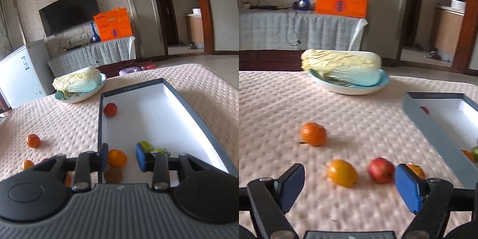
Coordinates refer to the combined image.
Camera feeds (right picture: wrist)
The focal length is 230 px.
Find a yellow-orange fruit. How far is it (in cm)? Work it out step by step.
Position in the image: (341, 173)
Opposite edges: (327, 168), (358, 178)
Apparent size = √((358 - 327)² + (178 - 168)²) = 33 px
Physical size ≈ 4.1 cm
Depth = focal length × physical size / apparent size = 230 × 4.1 / 33 = 28.6 cm
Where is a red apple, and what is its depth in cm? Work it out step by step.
Position in the image: (381, 170)
Opposite edges: (378, 184), (382, 157)
Apparent size = √((382 - 378)² + (184 - 157)²) = 27 px
Physical size ≈ 3.6 cm
Depth = focal length × physical size / apparent size = 230 × 3.6 / 27 = 30.7 cm
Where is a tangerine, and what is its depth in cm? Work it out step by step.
Position in the image: (313, 133)
Opposite edges: (299, 130), (326, 138)
Apparent size = √((326 - 299)² + (138 - 130)²) = 28 px
Physical size ≈ 4.4 cm
Depth = focal length × physical size / apparent size = 230 × 4.4 / 28 = 36.1 cm
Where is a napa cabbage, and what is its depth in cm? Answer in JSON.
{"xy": [341, 65], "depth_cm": 53.7}
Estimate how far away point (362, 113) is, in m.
0.467
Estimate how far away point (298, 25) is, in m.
1.693
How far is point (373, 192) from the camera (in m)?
0.283
